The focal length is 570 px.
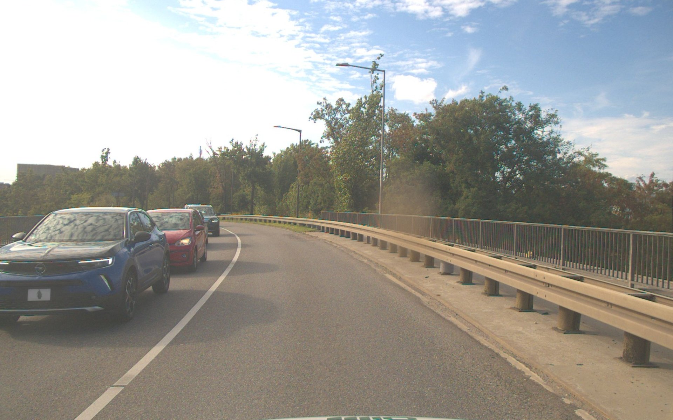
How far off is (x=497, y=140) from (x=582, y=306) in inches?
1039

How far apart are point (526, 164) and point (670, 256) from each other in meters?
26.1

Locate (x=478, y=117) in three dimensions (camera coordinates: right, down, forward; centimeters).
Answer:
(815, -506, 3380)

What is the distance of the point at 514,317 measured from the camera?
23.7 ft

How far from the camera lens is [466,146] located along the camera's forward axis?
3101 centimetres

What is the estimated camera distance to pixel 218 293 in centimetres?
980

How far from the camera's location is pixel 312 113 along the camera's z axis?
4422 centimetres

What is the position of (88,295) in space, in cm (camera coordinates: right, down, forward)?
(-311, 104, 695)

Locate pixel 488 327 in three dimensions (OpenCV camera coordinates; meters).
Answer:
(1.76, 1.39, 6.82)

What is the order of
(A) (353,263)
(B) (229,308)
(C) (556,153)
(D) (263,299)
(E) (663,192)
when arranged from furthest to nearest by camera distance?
(E) (663,192) > (C) (556,153) > (A) (353,263) > (D) (263,299) > (B) (229,308)

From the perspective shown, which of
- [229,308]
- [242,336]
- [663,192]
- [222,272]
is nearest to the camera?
[242,336]

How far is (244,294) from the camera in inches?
386

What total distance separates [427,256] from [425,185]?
1812cm

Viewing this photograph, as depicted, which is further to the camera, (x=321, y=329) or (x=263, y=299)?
(x=263, y=299)

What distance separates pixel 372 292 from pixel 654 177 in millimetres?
35270

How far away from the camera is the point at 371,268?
1343cm

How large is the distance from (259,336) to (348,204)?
32493 millimetres

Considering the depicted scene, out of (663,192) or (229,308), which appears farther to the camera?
(663,192)

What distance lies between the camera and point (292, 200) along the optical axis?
213 ft

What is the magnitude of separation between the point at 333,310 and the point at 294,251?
10487 millimetres

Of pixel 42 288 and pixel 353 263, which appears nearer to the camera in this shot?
pixel 42 288

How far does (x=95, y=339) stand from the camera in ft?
22.1

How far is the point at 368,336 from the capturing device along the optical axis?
6680mm
